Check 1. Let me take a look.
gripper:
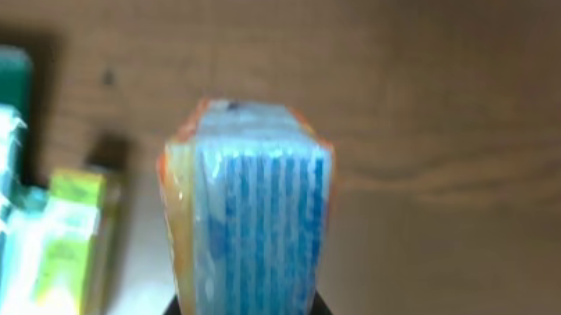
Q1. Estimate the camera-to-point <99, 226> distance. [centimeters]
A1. 32 cm

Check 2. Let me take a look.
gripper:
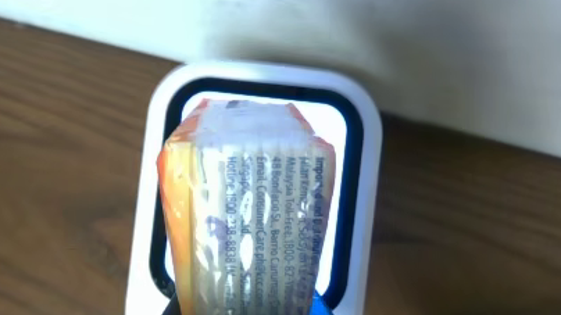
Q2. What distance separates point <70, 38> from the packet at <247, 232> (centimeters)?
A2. 26 cm

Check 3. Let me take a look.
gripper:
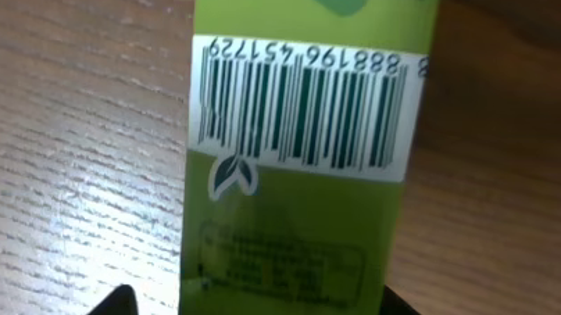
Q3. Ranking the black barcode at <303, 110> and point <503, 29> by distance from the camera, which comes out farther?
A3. point <503, 29>

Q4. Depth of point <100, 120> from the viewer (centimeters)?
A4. 13 cm

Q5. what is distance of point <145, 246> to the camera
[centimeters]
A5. 14 cm

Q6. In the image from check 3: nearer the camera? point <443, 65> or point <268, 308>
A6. point <268, 308>

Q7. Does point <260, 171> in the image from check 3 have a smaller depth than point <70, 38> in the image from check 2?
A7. yep

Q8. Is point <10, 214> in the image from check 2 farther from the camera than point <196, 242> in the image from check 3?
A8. yep

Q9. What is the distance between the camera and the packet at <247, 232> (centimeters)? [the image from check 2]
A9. 6 cm

